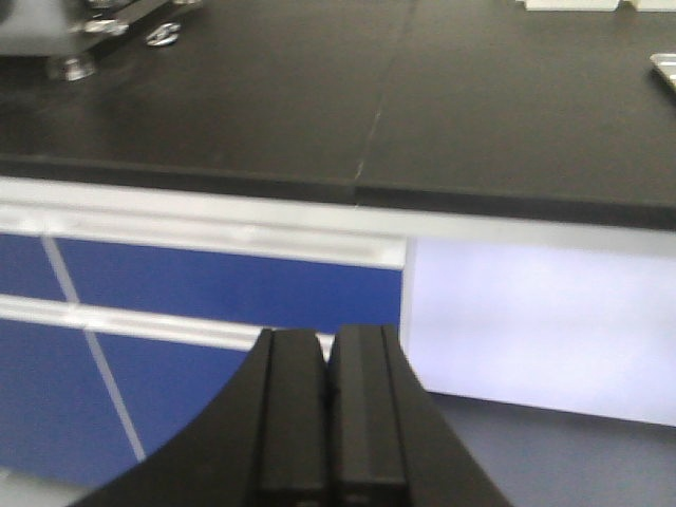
Question: In this picture, how far from the camera is the point at 569,177, in cm? No need to be exact.
Answer: about 43cm

Question: depth of the point at 533,440
In cm, please. No need to be exact.
Answer: about 106cm

Question: Could you tell me how far apart the point at 346,99 and the point at 162,149 really are, in cm? No need to be exact.
Answer: about 21cm

Question: I'd like the distance from the camera to the point at 563,439. In cm, please. No need to be exact.
Answer: about 106cm

Question: Estimate the distance between the camera and the point at 200,265. In cm, please. No need to be exact.
Answer: about 57cm

Question: please estimate depth for the point at 162,149
In cm, please. No need to be exact.
Answer: about 51cm

Question: Give the depth of the point at 346,99 relative to the camera. In cm, please. No need to be exact.
Answer: about 58cm

